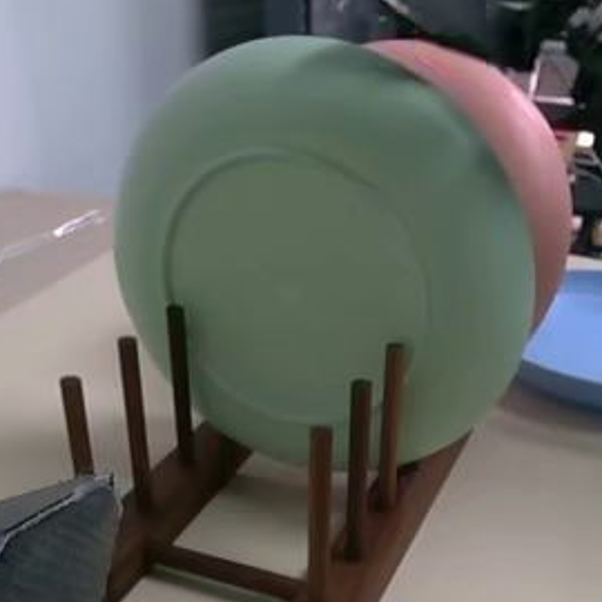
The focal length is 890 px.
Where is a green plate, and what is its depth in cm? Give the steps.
Pixel: (315, 206)
Endpoints: (168, 100), (481, 413)
Size in pixels = √((481 - 168)² + (413 - 100)²) = 443 px
True size ≈ 17.1 cm
Distance from the camera = focal length × true size / size in pixels = 890 × 17.1 / 443 = 34.4 cm
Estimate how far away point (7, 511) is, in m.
0.081
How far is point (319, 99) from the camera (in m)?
0.304
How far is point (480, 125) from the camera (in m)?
0.316
